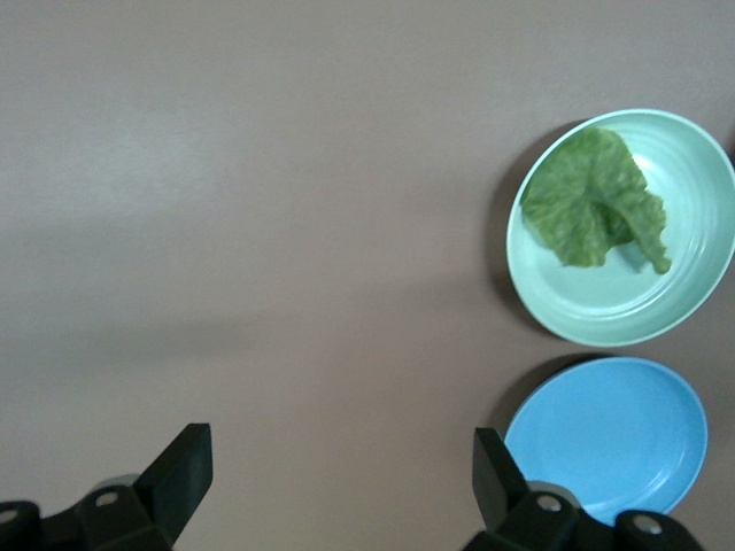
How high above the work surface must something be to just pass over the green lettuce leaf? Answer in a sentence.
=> It reaches 3 cm.
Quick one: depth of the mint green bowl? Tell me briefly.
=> About 39 cm.
